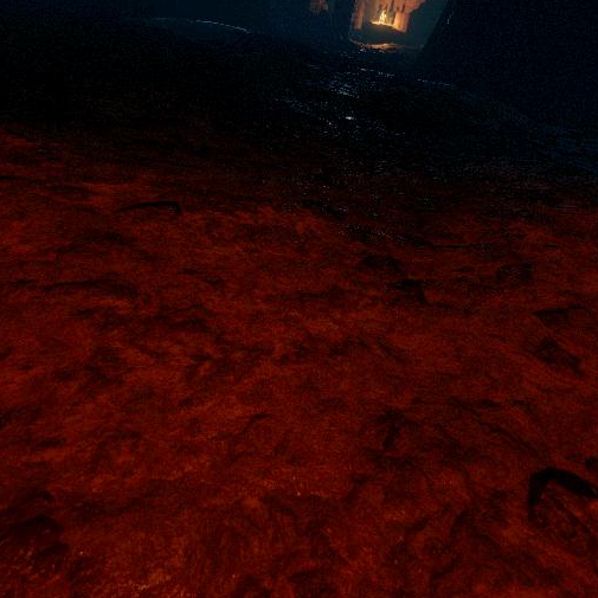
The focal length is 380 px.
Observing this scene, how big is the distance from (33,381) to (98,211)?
65cm

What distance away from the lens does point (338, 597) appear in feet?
2.01

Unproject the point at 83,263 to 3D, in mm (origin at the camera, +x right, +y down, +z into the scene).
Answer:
(-610, -101, 1091)

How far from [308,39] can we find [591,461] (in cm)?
1171

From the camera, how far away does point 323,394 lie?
92 centimetres

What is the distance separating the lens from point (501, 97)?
227 inches

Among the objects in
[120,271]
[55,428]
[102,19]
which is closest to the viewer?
[55,428]

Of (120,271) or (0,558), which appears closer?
(0,558)

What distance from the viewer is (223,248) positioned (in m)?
1.29

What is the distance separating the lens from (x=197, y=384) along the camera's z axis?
897 millimetres

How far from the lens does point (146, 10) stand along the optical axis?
7877 mm

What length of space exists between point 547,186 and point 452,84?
5126 mm

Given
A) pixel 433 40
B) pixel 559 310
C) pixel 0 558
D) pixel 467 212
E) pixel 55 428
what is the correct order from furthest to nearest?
pixel 433 40 → pixel 467 212 → pixel 559 310 → pixel 55 428 → pixel 0 558

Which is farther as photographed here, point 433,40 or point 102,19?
point 433,40

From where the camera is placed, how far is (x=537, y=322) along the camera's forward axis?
4.24 feet

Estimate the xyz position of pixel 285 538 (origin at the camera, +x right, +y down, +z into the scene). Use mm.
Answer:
(-22, 418, 674)

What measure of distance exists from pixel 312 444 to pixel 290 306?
449 mm

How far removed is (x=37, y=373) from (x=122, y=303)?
25 cm

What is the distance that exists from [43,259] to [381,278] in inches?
42.2

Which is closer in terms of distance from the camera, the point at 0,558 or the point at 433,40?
the point at 0,558

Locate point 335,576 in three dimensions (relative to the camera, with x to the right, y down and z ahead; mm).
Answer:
(62, 466, 647)

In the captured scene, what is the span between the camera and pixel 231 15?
8810 millimetres

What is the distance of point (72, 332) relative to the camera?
95cm
